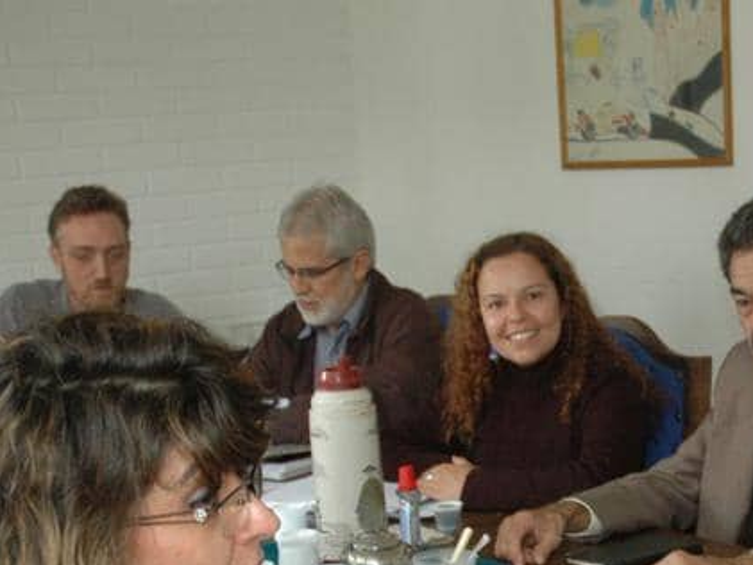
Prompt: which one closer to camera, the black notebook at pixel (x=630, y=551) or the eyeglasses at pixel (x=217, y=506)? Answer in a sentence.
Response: Depth-wise, of the black notebook at pixel (x=630, y=551) and the eyeglasses at pixel (x=217, y=506), the nearer is the eyeglasses.

